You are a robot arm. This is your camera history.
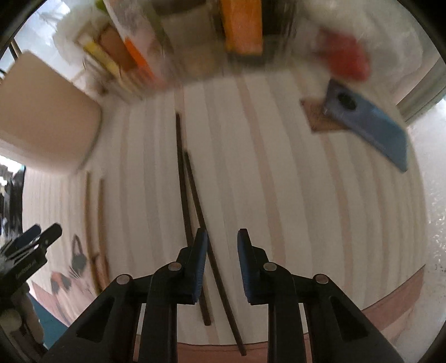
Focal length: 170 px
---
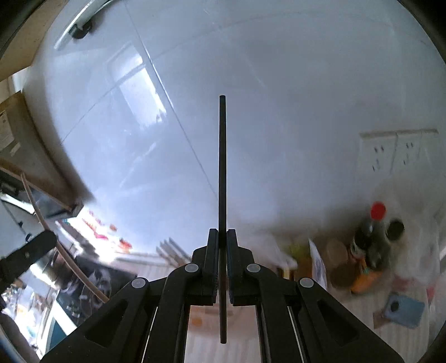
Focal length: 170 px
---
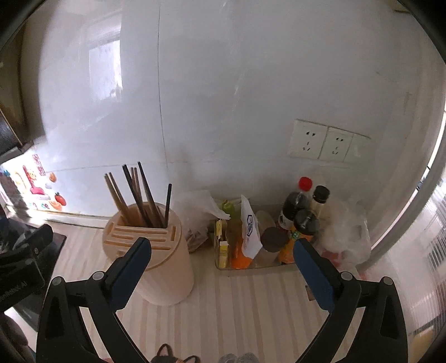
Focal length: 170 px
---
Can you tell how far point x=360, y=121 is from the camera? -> about 30.5 centimeters
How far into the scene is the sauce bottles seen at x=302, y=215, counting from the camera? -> about 34.0 centimeters
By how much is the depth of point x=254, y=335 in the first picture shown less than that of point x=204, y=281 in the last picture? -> 22.8 centimeters
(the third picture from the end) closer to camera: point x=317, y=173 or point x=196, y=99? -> point x=317, y=173
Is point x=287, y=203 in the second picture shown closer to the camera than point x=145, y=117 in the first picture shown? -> no
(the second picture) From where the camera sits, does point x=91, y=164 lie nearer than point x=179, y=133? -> no
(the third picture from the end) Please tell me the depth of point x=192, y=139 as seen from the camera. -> about 19.6 centimeters
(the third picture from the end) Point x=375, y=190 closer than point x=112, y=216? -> yes
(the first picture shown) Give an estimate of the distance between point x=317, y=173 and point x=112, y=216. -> about 27.2 centimeters
